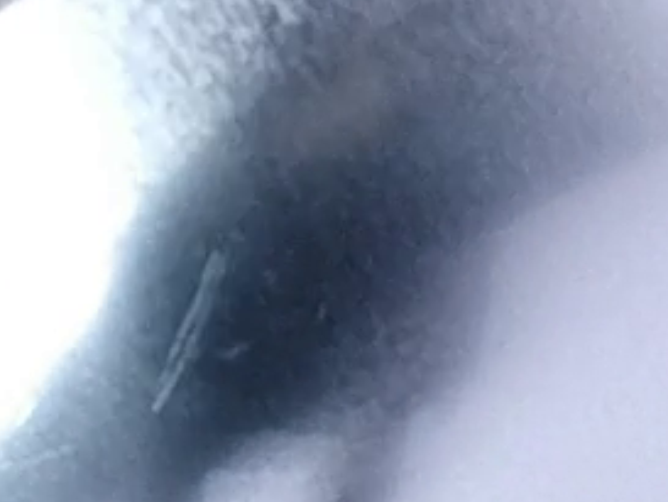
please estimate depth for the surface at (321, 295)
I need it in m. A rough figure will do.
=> 0.07m
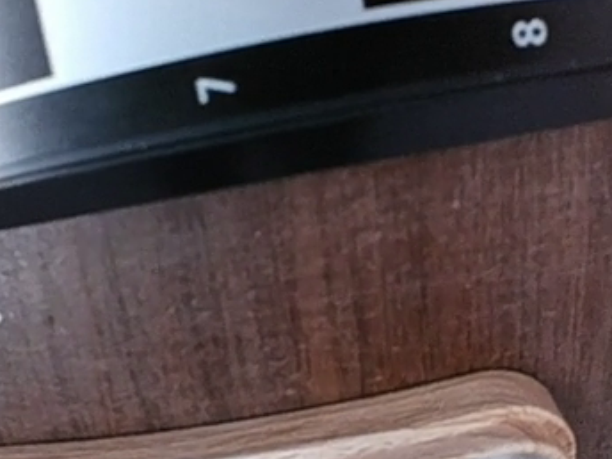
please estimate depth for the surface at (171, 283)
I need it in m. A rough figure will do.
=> 0.08m
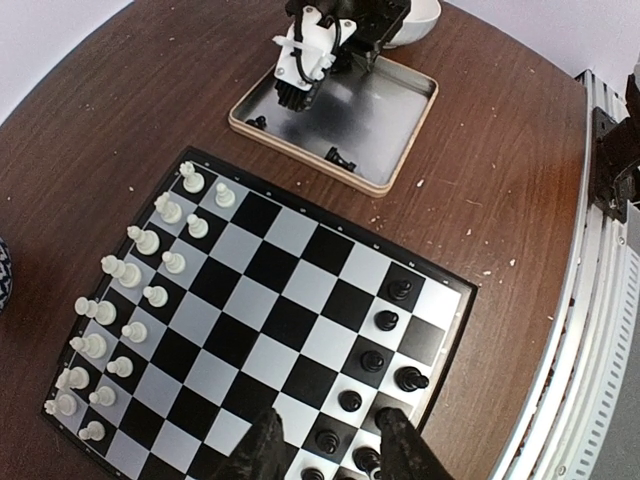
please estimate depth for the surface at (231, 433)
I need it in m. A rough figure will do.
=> 0.21m
